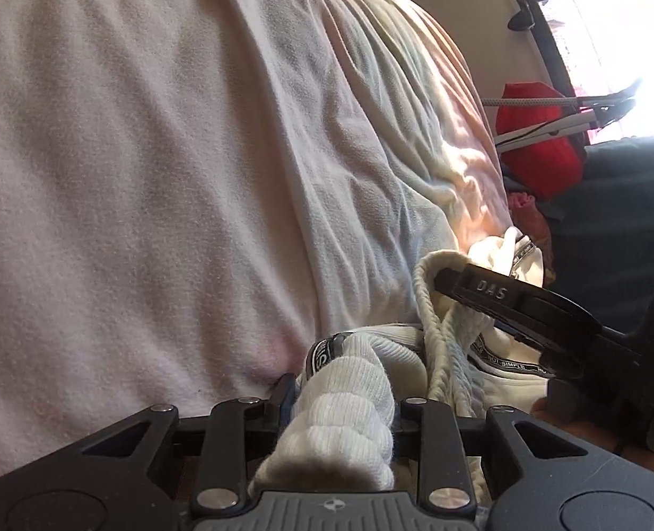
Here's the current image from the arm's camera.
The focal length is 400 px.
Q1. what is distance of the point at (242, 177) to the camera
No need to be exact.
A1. Depth: 6 in.

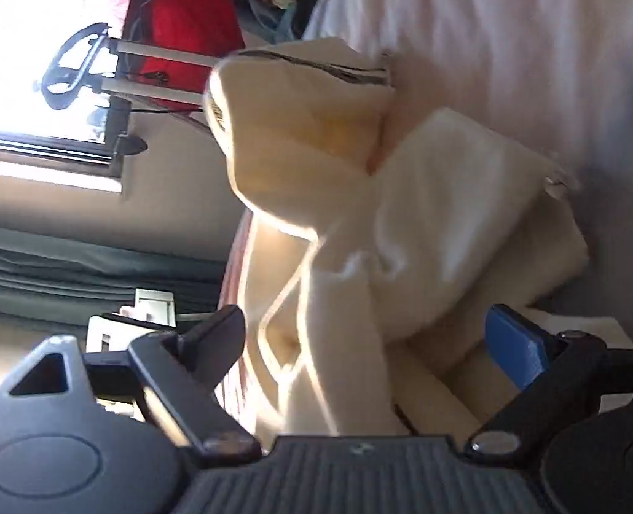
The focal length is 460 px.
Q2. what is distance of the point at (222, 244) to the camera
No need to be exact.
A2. Depth: 76 in.

